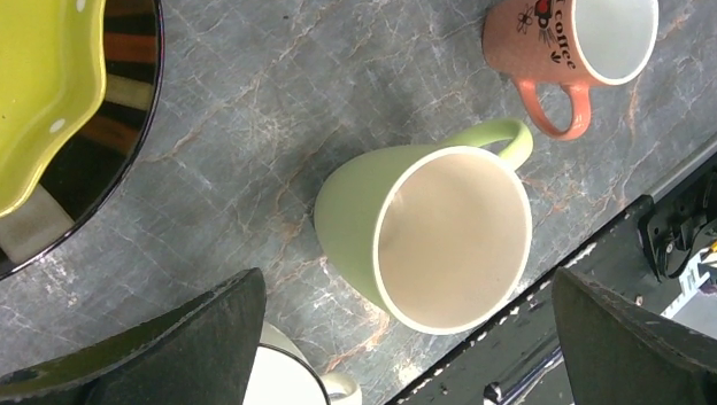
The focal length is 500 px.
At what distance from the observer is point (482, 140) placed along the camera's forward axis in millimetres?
256

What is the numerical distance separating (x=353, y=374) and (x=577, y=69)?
0.727 ft

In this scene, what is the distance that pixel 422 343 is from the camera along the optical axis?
0.328m

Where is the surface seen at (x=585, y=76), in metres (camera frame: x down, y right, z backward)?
(-0.066, 0.119, -0.250)

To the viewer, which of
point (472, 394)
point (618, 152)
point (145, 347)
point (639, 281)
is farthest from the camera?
point (639, 281)

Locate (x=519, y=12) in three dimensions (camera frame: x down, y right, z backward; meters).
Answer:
(-0.107, 0.091, -0.272)

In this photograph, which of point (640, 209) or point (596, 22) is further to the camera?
point (640, 209)

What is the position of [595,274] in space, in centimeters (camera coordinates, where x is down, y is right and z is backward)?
(6.0, 19.7, -39.1)

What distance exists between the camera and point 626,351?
9.1cm

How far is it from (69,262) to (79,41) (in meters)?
0.101

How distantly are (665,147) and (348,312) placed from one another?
1.044 ft

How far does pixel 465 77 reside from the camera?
0.317 metres

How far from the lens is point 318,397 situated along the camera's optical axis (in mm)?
242

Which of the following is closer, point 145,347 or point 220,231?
point 145,347

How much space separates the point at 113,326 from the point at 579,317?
0.728 feet

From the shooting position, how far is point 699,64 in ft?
1.367

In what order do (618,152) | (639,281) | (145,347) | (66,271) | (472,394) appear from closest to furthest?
(145,347)
(66,271)
(472,394)
(618,152)
(639,281)

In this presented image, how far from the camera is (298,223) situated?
284 mm

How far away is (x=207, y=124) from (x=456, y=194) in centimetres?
13.0

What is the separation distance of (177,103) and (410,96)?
5.14 inches

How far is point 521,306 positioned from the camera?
360 mm

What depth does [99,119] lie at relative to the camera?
0.730 feet

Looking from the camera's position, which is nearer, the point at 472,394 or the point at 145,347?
the point at 145,347
